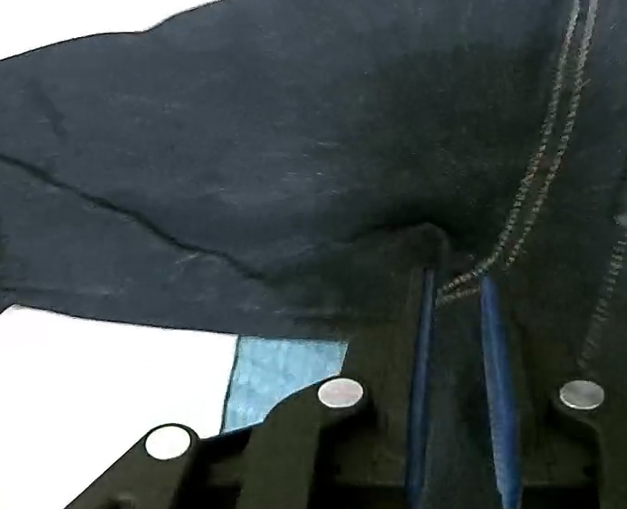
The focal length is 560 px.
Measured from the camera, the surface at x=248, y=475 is 7.3 centimetres away.
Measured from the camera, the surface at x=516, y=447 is 7.4 centimetres away.
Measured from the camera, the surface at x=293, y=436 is 7.9 centimetres away.
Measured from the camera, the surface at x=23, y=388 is 35.2 centimetres away.
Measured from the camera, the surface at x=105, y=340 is 33.5 centimetres away.
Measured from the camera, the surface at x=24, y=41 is 36.5 centimetres away.
